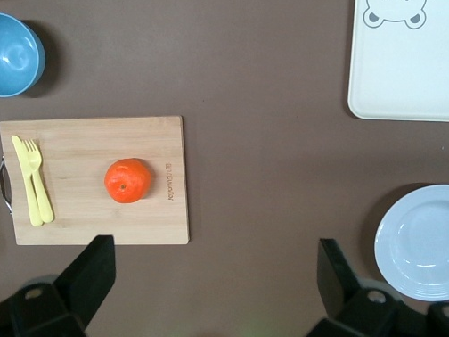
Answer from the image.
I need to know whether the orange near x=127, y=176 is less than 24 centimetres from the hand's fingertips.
No

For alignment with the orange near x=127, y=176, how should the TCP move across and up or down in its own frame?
Left 17.3 centimetres, down 5.5 centimetres

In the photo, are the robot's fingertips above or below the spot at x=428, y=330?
Above

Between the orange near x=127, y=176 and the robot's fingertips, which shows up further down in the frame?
The robot's fingertips

